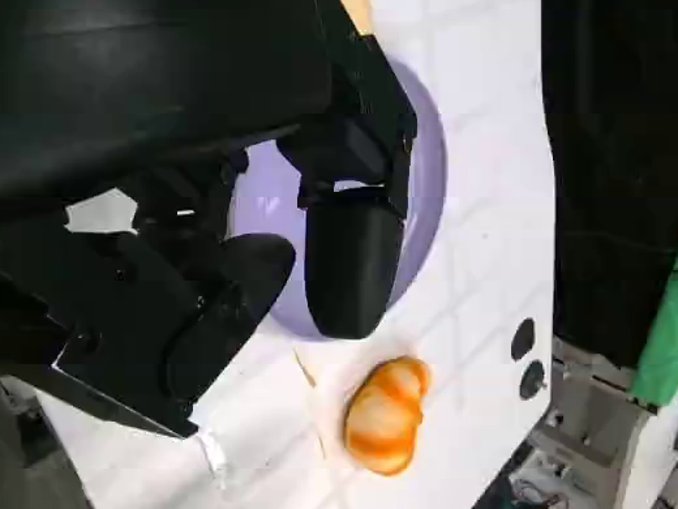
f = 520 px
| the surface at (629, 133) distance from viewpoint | 81.9 centimetres. |
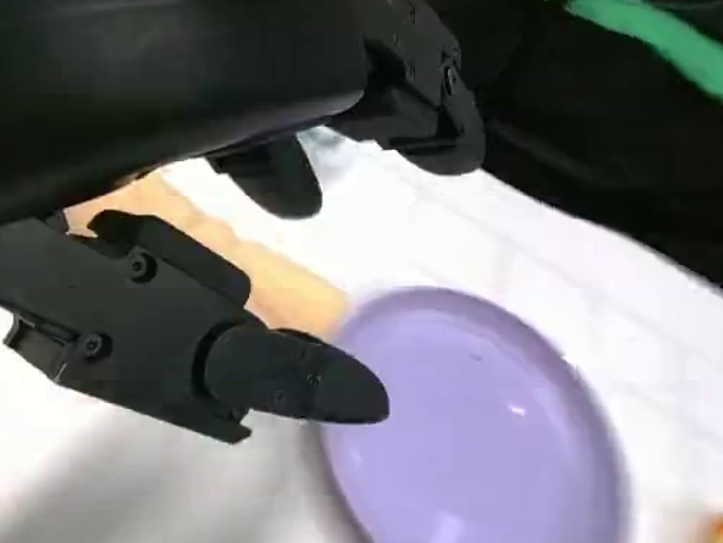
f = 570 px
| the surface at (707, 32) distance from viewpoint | 97.9 centimetres. |
